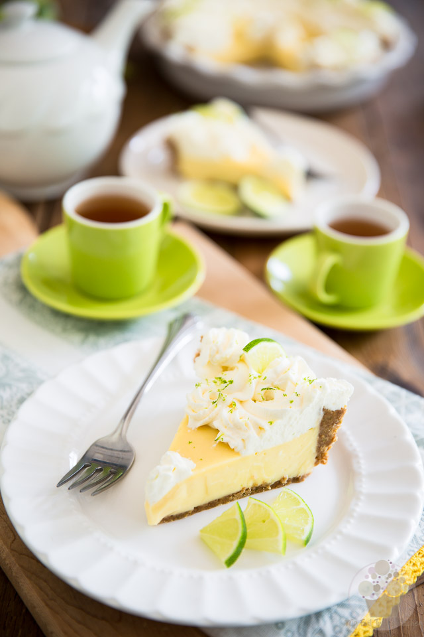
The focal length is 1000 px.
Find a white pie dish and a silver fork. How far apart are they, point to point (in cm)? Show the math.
White pie dish: pixel (275, 77), depth ≈ 90.6 cm
Silver fork: pixel (117, 444), depth ≈ 53.5 cm
Gap across the image ≈ 30.3 cm
Depth gap = 90.6 − 53.5 = 37.1 cm
Total distance = √(gap across the image² + depth gap²) = √(30.3² + 37.1²) = 47.9 cm
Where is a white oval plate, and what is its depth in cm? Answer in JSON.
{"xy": [284, 130], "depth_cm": 90.6}
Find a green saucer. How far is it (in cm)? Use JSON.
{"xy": [72, 301], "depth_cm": 65.8}
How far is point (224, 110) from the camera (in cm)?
86.5
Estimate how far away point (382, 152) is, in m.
0.94
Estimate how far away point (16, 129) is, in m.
0.73
